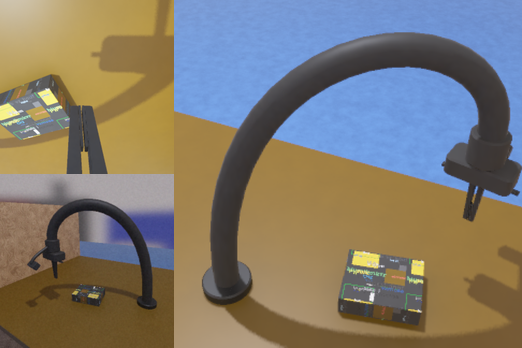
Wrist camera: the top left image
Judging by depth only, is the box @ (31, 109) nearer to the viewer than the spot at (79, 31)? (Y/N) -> N
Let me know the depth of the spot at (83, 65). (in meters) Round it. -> Around 0.25 meters
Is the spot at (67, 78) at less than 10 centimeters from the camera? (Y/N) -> N
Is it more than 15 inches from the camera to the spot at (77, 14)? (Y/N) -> N
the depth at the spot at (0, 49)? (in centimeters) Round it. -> Around 22 centimeters
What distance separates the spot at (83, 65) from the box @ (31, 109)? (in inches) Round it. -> Around 5 inches
